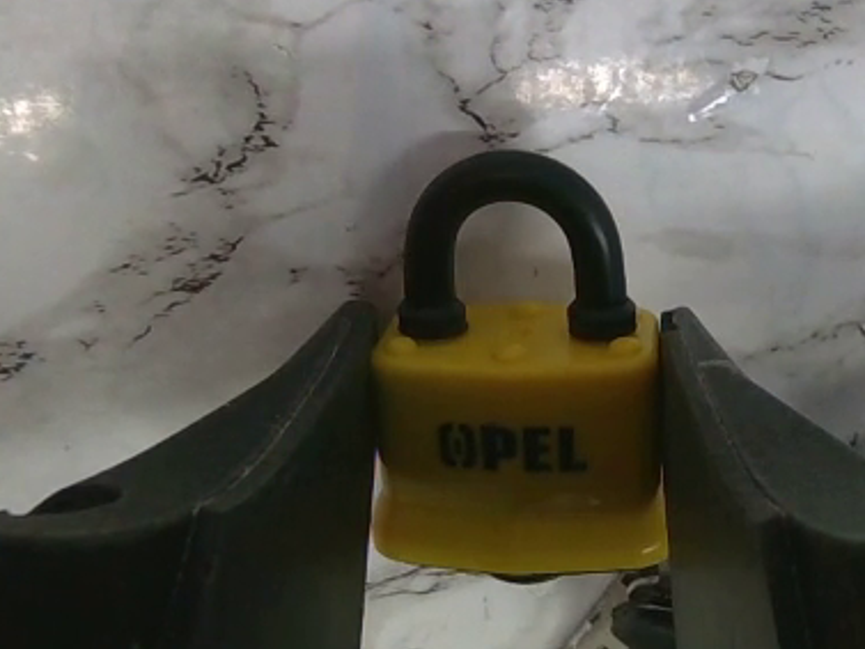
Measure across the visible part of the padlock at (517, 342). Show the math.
Physical size: about 6.4 cm
Edges: (515, 152), (521, 574)
Apparent size = sqrt((521 - 515)^2 + (574 - 152)^2) = 422 px
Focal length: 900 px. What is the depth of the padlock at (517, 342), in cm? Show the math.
Depth = focal length * physical size / apparent size = 900 * 6.4 / 422 = 13.6 cm
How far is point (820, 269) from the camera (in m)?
0.179
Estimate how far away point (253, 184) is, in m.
0.136
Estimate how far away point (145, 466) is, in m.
0.084
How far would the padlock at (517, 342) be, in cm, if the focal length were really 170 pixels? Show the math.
Depth = focal length * physical size / apparent size = 170 * 6.4 / 422 = 2.6 cm
